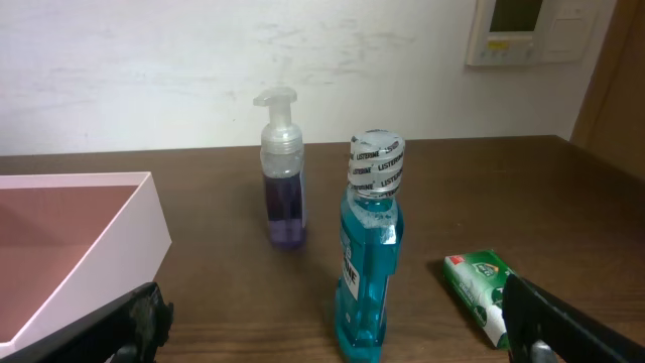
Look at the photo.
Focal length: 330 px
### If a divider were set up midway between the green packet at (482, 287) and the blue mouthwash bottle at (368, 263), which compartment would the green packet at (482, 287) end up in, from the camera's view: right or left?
Right.

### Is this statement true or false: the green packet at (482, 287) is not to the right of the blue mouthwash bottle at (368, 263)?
False.

